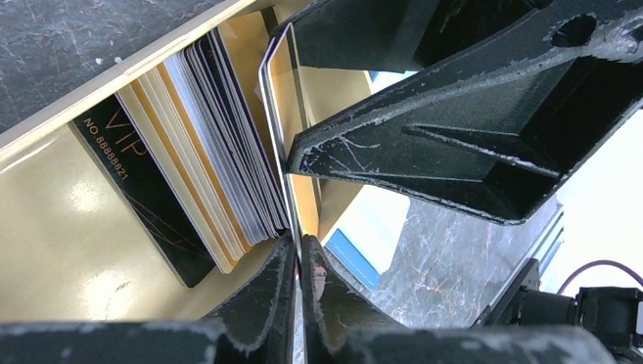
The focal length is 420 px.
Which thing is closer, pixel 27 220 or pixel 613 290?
pixel 27 220

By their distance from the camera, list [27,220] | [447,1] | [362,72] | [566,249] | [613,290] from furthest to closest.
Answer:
[566,249] > [613,290] > [362,72] > [447,1] > [27,220]

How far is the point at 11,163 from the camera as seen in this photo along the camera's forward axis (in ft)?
0.42

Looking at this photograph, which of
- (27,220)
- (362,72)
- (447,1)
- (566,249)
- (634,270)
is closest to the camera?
(27,220)

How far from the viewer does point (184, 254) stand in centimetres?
17.5

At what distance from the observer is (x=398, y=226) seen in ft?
0.99

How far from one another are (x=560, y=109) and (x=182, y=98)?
123 millimetres

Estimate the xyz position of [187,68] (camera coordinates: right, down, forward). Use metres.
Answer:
(-0.047, -0.040, 0.146)

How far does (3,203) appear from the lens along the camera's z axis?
0.13 metres

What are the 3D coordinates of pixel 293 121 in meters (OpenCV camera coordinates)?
(-0.010, -0.020, 0.139)

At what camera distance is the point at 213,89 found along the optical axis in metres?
0.15

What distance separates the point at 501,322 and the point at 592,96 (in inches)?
17.33

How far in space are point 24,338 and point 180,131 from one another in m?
0.13

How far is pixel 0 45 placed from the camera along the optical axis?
5.02 inches

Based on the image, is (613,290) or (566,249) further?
(566,249)

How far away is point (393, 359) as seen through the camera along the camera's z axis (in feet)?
0.10

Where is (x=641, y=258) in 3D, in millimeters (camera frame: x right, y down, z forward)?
(534, 129, 722)

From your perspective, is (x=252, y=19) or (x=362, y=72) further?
(x=362, y=72)

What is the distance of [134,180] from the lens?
0.511 feet

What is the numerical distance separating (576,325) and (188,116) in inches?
19.86

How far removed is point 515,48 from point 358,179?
0.06m

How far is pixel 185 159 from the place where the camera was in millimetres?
157

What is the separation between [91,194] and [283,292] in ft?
0.31
